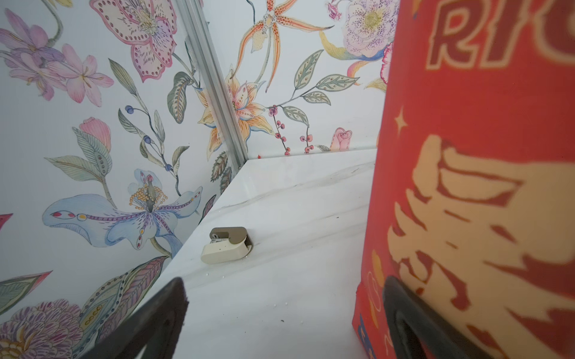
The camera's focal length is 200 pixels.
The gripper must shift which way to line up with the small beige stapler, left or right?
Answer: left
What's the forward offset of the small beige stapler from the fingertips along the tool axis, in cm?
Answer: 13.4 centimetres
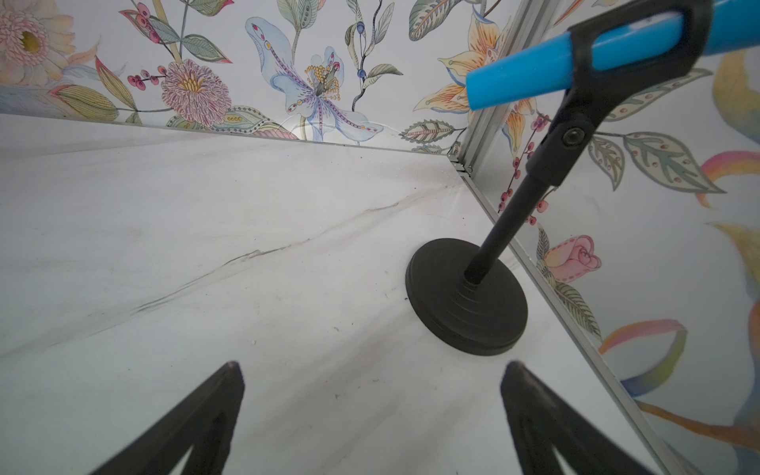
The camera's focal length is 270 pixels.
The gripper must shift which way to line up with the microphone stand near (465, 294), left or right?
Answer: right
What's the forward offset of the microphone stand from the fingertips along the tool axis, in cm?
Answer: 12.8 centimetres
